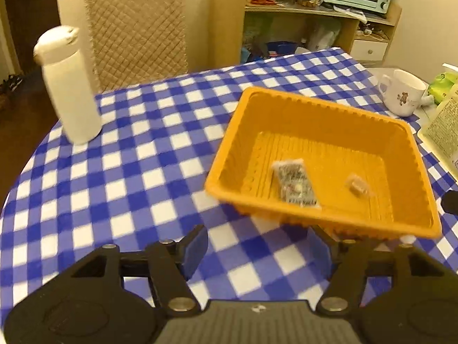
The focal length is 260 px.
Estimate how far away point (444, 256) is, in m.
0.291
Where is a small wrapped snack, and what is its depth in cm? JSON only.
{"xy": [357, 186], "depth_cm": 34.8}
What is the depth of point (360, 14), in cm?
103.3
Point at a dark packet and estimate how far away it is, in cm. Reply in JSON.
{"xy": [295, 183], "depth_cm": 32.5}
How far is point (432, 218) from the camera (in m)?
0.255
